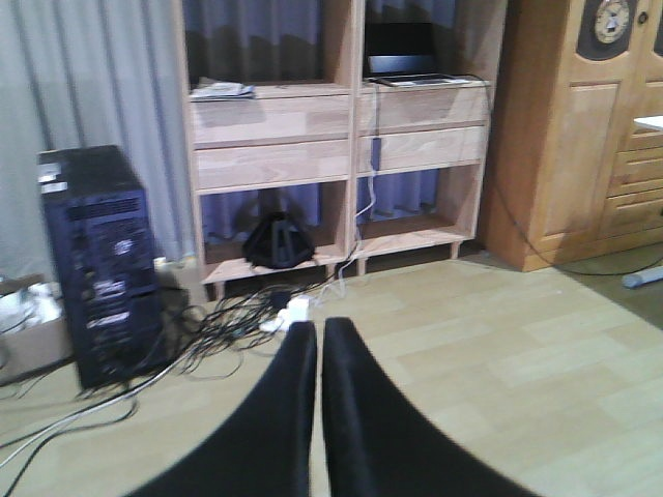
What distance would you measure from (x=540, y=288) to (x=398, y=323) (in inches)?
25.56

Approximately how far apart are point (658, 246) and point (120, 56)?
2461mm

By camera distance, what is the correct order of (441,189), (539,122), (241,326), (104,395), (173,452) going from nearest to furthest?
(173,452) < (104,395) < (241,326) < (539,122) < (441,189)

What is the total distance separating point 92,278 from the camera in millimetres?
1401

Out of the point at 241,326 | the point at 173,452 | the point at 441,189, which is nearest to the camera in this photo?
the point at 173,452

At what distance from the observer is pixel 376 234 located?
7.427 ft

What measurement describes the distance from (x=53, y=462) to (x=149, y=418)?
241 millimetres

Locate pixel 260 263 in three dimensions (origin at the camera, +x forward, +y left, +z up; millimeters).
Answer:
(1961, 219, -139)

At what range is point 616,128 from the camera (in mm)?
2068

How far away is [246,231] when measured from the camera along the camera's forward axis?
7.408ft

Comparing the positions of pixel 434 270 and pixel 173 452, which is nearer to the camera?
pixel 173 452

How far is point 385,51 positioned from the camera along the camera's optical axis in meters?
2.017

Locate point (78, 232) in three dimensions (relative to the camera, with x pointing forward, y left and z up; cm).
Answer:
(133.4, 61.6, -1.3)

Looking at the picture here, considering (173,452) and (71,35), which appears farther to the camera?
(71,35)

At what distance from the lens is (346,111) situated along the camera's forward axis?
181.8 centimetres

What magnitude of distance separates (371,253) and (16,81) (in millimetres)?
1443

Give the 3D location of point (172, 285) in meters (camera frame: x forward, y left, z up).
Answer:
(2.073, 0.584, -0.233)

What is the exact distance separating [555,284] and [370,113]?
1.029 meters

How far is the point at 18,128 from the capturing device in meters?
1.852

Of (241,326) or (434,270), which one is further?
(434,270)

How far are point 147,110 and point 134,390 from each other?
3.453 ft

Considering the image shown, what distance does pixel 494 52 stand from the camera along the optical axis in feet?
6.359

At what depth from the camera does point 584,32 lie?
1829 mm
